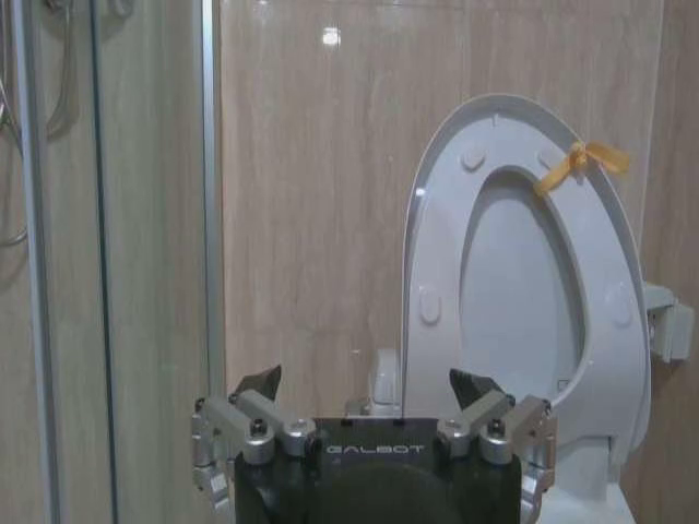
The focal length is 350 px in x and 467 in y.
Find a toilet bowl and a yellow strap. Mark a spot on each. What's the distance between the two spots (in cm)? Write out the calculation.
Toilet bowl: at (522, 284), depth ≈ 59.0 cm
Yellow strap: at (615, 161), depth ≈ 54.0 cm
Gap across the image ≈ 19.0 cm
Depth gap = 59.0 - 54.0 = 5.0 cm
Distance = √(gap across the image² + depth gap²) = √(19.0² + 5.0²) = 19.6 cm
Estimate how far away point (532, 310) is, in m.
0.591
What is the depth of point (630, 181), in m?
0.850
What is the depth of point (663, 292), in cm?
74.4
